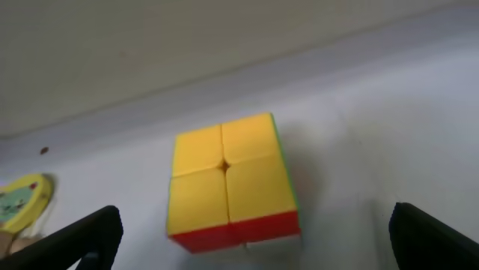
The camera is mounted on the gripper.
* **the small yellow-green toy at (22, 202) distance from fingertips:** 18.0 cm.
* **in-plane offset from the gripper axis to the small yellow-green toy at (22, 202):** Left by 16.1 cm, down by 5.4 cm.
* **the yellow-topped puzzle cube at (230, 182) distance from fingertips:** 1.5 cm.
